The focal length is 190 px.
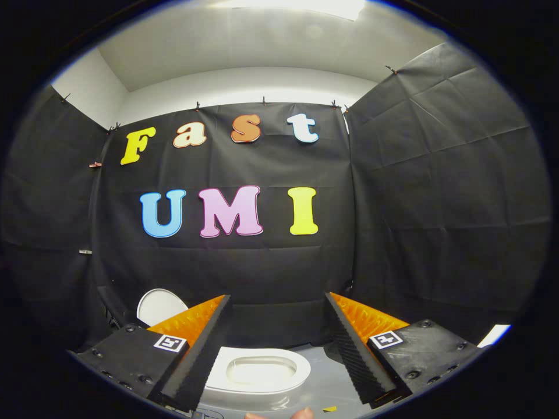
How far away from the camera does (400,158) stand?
0.763m

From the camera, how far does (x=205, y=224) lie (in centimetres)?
103.9

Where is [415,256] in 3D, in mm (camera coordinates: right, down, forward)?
(634, 250, 674)

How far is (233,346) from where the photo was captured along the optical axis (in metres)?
0.945

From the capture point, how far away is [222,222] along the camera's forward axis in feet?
3.451

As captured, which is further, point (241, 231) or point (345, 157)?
point (345, 157)

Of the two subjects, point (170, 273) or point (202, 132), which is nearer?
point (170, 273)

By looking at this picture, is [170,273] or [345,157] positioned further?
[345,157]

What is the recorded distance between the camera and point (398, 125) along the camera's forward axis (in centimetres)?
73.2

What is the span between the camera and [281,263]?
1.046 meters

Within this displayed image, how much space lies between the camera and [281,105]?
1190mm

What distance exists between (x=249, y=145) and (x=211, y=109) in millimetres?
489

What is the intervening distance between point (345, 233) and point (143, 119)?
183.6cm

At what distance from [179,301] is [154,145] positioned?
117.6 cm

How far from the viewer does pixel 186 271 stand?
3.233 ft

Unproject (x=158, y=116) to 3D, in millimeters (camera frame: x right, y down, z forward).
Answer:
(-968, -864, 1070)

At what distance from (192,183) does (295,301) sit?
1047 mm
